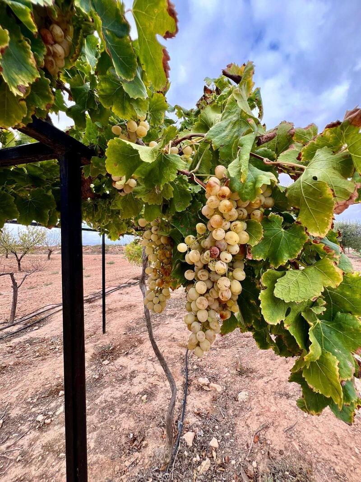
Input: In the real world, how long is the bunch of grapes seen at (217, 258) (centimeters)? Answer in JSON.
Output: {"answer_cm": 28.5}
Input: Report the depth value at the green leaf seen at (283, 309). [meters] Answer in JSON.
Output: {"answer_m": 0.410}
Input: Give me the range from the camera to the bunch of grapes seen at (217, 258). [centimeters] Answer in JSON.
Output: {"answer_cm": 43.1}
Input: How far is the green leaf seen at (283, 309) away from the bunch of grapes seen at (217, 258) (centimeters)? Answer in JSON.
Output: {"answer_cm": 11.6}
